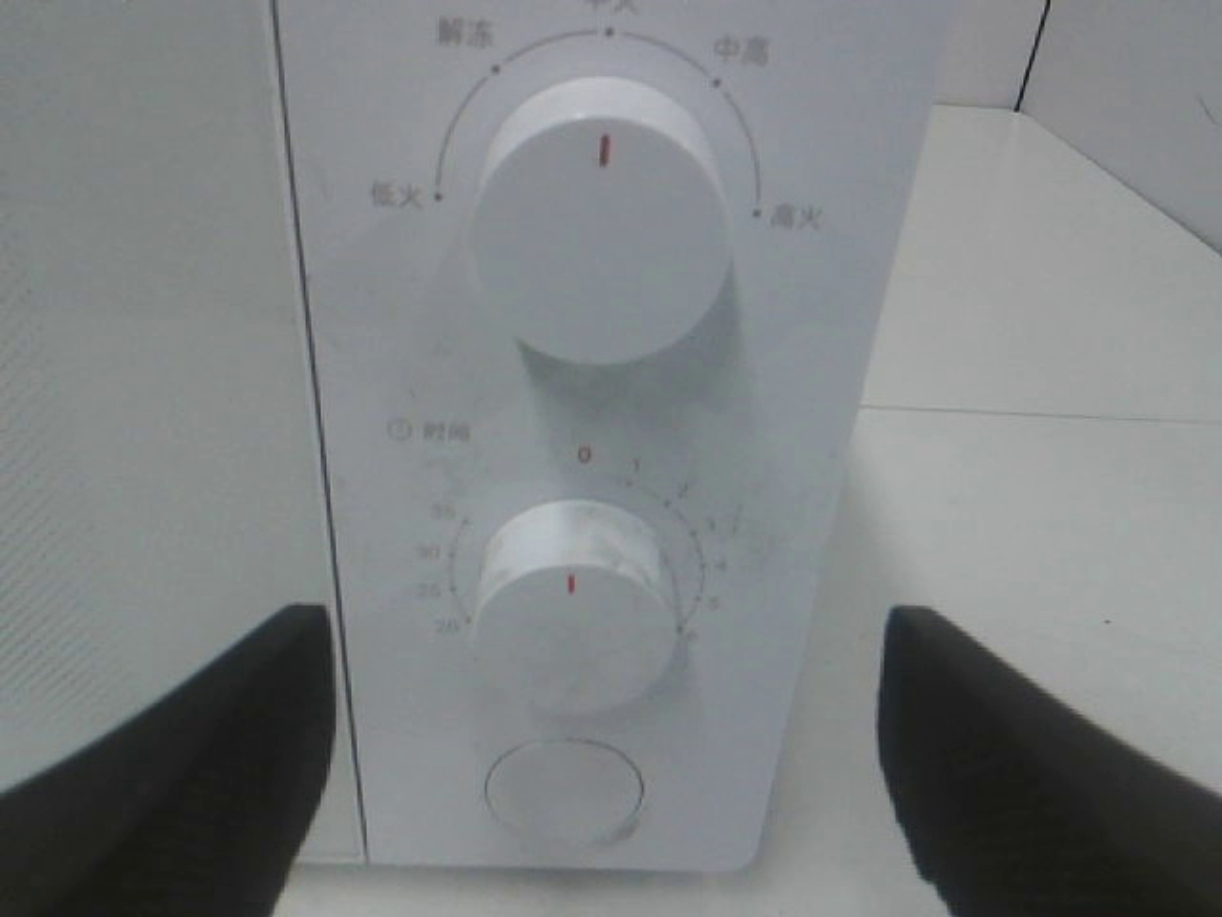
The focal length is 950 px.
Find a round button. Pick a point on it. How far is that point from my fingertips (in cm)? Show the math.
Where the fingertips would meet: at (612, 670), depth ≈ 12.0 cm
Round button: at (562, 789), depth ≈ 21.6 cm
Ahead = object depth - fingertip depth = 21.6 - 12.0 = 9.6 cm
Right of the fingertips ≈ -1.1 cm
Down from the fingertips ≈ 5.2 cm
Straight-line distance = √(ahead² + right² + down²) = √(9.6² + (-1.1)² + 5.2²) = 11.0 cm
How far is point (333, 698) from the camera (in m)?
0.118
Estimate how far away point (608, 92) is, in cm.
13.1
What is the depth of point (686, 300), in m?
0.136
